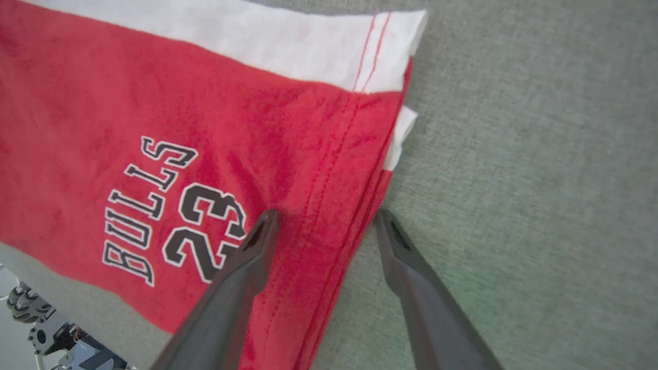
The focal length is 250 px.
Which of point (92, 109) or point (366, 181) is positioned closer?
point (366, 181)

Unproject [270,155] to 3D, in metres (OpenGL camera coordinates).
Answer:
(-0.025, 0.012, -0.109)

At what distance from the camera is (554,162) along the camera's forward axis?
3.29 inches

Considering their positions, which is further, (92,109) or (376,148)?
(92,109)

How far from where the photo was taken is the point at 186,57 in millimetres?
115

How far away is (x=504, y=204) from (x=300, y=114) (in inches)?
3.28

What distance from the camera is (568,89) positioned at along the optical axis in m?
0.082

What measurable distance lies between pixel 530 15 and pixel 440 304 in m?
0.101

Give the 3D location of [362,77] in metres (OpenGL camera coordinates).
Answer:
(0.013, 0.040, -0.095)

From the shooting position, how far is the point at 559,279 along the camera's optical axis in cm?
8.5

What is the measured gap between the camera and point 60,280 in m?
0.144

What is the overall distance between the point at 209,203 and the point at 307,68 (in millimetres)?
72

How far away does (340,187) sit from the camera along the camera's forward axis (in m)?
0.097

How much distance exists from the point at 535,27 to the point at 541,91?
2.3 cm

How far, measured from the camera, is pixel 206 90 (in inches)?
4.50

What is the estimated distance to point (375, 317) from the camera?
0.100 m

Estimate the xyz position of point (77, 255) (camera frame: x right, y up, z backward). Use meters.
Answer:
(-0.138, -0.040, -0.133)

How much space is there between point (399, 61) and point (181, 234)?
0.116 m

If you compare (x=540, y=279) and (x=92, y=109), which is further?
(x=92, y=109)

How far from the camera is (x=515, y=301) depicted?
88 mm

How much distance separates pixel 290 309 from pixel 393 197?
6.4 cm
